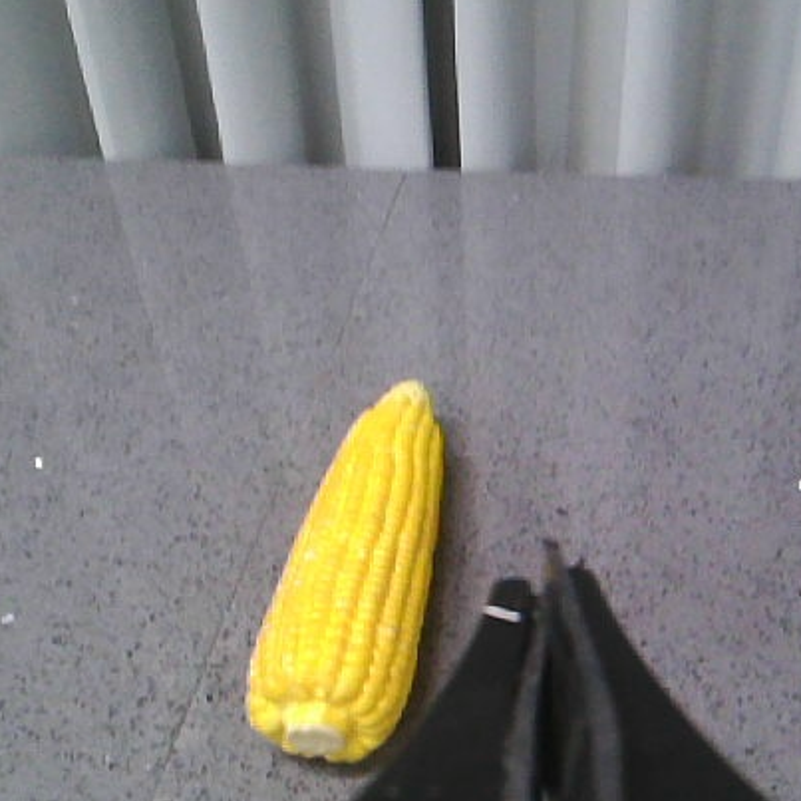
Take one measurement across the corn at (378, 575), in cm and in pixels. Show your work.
Actual span ≈ 4.9 cm
Opposite edges: (292, 547), (426, 591)
Span in pixels = √((426 - 292)² + (591 - 547)²) = 141 px
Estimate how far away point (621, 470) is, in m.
0.437
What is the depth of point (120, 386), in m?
0.487
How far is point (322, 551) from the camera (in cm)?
33.1
